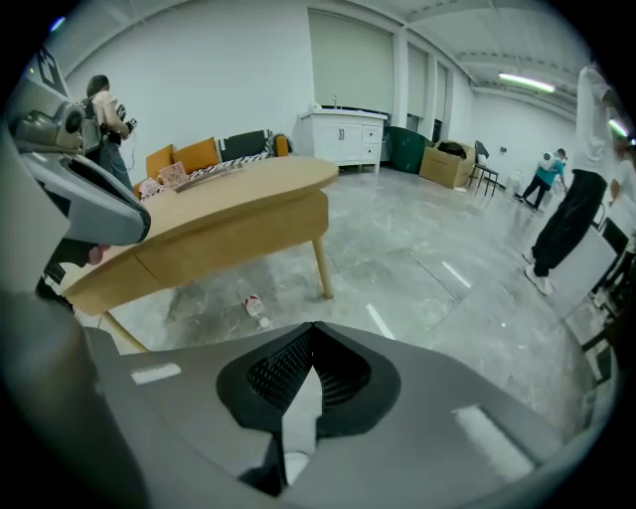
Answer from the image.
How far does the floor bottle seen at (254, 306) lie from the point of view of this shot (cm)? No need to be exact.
51 centimetres
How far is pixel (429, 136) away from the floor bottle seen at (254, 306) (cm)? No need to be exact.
417 centimetres
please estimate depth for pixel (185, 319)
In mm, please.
508 millimetres
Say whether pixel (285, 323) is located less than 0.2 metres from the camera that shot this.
no
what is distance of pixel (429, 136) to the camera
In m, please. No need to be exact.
2.32 metres
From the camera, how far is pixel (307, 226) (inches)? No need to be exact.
12 inches
